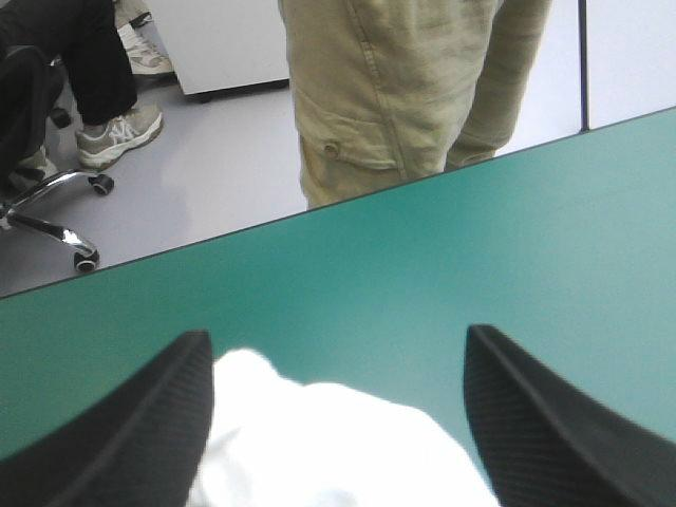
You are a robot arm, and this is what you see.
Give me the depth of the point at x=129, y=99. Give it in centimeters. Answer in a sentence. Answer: The point at x=129, y=99 lies at roughly 180.5 cm from the camera.
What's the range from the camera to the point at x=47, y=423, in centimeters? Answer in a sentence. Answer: Along the camera's viewing axis, the point at x=47, y=423 is 28.8 cm out.
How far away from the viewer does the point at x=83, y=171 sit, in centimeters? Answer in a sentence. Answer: The point at x=83, y=171 appears at a camera distance of 176.1 cm.
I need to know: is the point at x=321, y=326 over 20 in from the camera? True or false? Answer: False.
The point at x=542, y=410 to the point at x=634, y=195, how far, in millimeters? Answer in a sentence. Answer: Between the point at x=542, y=410 and the point at x=634, y=195, the distance is 304 mm.
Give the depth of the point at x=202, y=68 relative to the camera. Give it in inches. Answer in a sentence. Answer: The distance between the lens and the point at x=202, y=68 is 75.6 in.
